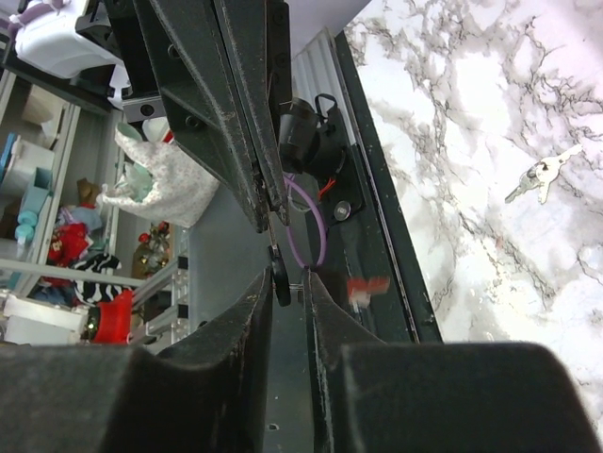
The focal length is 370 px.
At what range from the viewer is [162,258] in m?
2.030

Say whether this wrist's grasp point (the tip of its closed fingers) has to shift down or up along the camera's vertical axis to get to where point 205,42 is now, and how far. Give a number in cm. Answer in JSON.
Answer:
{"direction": "up", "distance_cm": 8.0}

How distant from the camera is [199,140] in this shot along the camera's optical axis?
16.5cm

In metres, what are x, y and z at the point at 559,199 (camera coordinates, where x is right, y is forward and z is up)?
(0.243, 0.348, 0.027)

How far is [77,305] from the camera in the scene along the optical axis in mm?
1907

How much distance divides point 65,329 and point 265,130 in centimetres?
109.4

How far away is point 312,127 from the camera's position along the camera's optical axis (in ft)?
1.606

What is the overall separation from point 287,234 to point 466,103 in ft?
1.067

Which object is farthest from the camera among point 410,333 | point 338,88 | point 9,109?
point 9,109

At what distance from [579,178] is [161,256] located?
6.561 ft

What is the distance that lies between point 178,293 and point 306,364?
427 millimetres

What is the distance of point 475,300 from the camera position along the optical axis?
38.2cm

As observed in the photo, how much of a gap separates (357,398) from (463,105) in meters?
0.483

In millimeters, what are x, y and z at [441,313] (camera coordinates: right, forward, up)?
(151, 404, -93)

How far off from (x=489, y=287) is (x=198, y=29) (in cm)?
36.2

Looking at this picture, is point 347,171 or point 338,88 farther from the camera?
point 338,88

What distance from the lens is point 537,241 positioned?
1.158ft

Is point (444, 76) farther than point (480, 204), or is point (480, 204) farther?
point (444, 76)

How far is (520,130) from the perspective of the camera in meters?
0.388

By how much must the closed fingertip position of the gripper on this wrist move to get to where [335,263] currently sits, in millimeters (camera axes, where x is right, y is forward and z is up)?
(52, 381, -31)

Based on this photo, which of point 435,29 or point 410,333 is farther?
point 435,29

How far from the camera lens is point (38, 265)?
5.622ft

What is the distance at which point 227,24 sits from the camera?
122mm

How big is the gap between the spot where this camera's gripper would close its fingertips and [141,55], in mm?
117

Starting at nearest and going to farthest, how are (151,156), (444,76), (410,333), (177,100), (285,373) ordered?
(177,100), (410,333), (444,76), (285,373), (151,156)

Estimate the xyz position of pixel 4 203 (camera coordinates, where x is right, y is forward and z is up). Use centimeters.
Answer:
(-157.8, 192.4, 13.2)

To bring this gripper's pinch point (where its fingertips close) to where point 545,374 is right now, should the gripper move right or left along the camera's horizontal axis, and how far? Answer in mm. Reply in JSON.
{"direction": "right", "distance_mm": 27}
